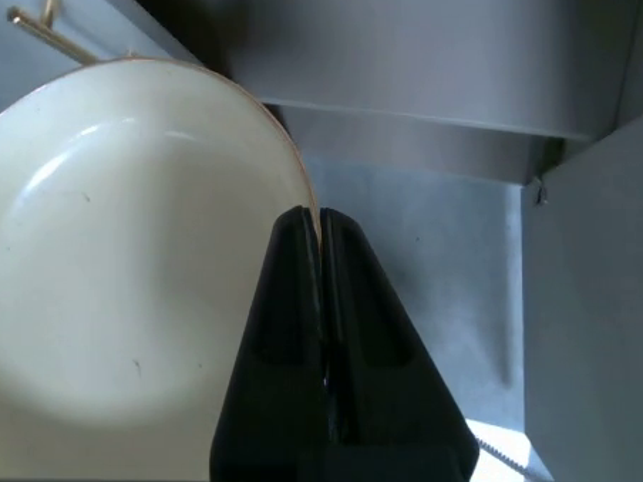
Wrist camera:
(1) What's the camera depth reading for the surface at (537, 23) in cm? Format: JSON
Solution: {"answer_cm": 51.6}
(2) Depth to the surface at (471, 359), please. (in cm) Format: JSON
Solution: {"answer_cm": 87.3}
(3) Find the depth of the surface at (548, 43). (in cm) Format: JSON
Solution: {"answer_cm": 51.2}
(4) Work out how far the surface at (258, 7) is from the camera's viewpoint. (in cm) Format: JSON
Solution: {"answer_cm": 56.1}
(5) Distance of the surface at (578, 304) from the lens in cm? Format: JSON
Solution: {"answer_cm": 49.5}
